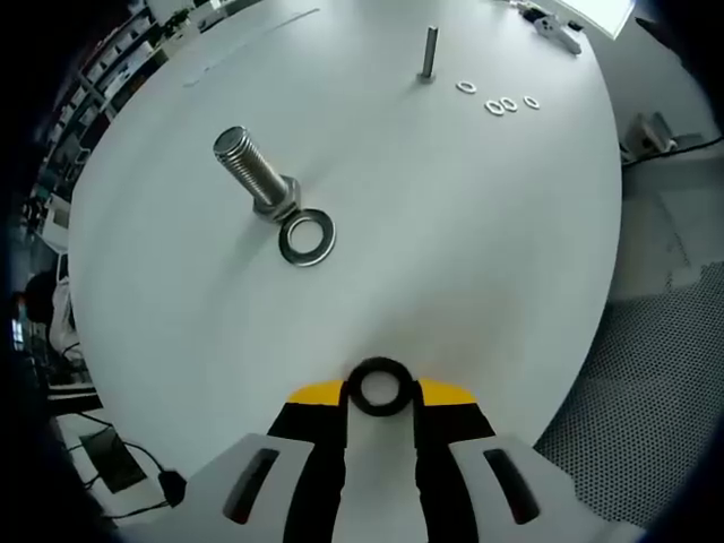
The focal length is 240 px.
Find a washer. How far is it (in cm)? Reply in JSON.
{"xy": [312, 257], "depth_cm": 13.6}
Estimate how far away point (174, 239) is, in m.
0.14
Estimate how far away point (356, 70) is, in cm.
17.1
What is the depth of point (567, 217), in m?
0.14
